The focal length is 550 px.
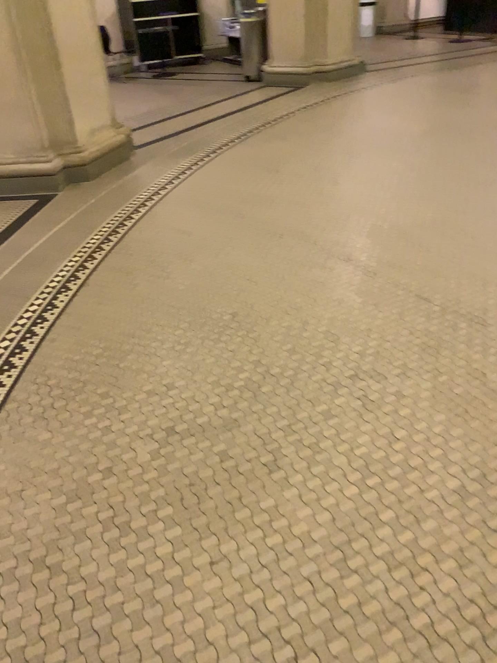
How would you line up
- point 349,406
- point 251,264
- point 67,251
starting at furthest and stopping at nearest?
1. point 67,251
2. point 251,264
3. point 349,406

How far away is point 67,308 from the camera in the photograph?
2.66 meters

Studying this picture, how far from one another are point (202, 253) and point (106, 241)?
0.67 m

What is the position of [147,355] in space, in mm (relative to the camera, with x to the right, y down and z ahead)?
(-414, 126, 2270)

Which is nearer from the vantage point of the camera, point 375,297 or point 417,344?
point 417,344

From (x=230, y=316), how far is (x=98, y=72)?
3115mm

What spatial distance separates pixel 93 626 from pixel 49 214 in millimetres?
3062

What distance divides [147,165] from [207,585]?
389 centimetres

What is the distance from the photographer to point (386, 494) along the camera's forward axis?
1.58 meters

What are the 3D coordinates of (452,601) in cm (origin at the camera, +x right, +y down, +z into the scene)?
(49, 66, 131)

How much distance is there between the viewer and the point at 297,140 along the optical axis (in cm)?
492

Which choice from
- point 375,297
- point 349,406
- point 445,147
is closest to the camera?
point 349,406

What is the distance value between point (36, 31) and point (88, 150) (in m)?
0.92

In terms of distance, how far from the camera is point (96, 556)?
148cm

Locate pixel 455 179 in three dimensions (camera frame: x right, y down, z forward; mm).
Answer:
(1462, -1022, 3846)

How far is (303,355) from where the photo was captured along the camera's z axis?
2193 millimetres

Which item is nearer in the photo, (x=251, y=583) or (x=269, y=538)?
(x=251, y=583)

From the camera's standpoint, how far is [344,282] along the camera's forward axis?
2689 mm

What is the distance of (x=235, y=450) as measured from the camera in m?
1.77

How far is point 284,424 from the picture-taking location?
6.12 feet

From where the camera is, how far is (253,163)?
446cm

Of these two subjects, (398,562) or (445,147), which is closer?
(398,562)

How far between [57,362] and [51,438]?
1.52ft
